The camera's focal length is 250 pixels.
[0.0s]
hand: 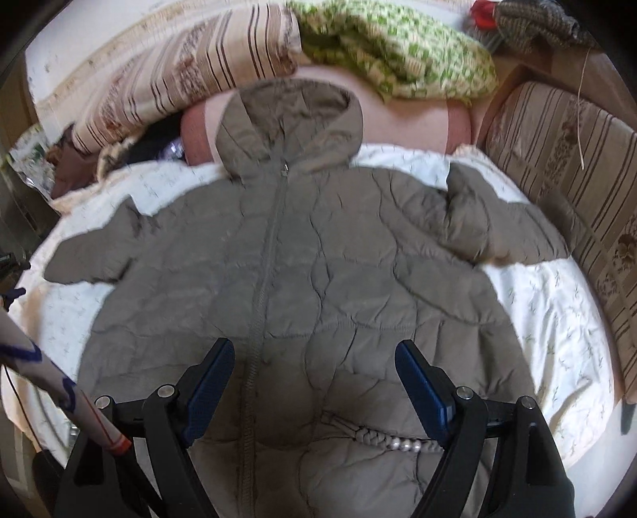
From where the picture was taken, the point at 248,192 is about 0.379 m away.
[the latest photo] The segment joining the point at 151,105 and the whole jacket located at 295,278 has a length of 0.625 m.
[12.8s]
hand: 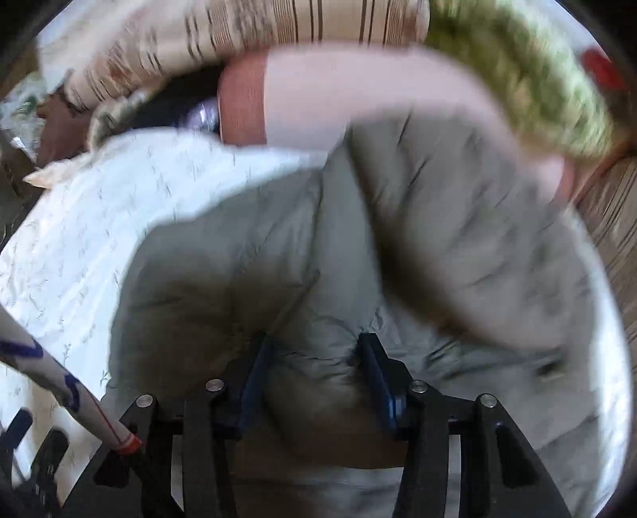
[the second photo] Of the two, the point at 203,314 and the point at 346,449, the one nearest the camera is the point at 346,449.
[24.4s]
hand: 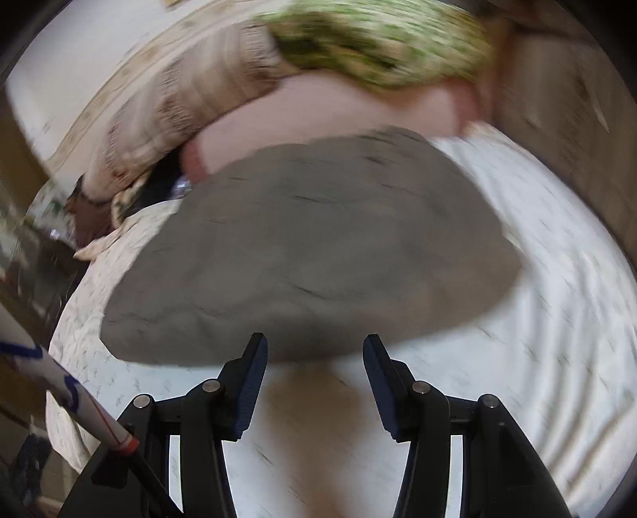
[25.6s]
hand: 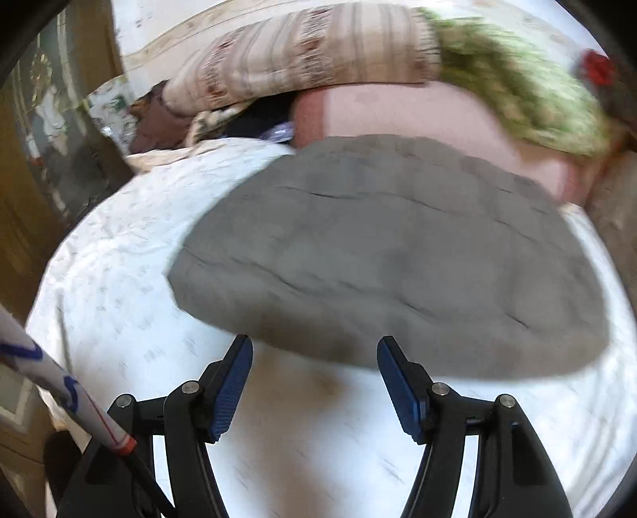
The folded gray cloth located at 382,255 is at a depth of 0.179 m.
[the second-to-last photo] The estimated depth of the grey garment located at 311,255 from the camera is 0.200 m.
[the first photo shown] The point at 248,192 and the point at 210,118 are 0.316 m apart.
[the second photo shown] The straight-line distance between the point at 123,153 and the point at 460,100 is 0.603 m.
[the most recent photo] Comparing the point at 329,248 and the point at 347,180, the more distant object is the point at 347,180.
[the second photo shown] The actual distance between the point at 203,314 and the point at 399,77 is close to 0.401 m.
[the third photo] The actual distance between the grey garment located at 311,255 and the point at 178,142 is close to 0.590 m.
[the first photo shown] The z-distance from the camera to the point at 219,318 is 0.236 m.
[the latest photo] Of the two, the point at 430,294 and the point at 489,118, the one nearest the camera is the point at 430,294.
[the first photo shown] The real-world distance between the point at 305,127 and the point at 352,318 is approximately 0.425 m.
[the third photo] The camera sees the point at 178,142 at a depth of 0.514 m.
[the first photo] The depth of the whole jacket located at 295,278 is 0.268 m.
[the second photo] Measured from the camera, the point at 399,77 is 0.267 m away.
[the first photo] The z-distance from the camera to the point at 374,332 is 0.206 m.
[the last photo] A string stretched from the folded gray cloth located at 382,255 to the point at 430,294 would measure 0.047 m.
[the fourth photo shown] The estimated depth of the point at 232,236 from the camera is 0.218 m.
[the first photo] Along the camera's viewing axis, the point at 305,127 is 0.452 m out.
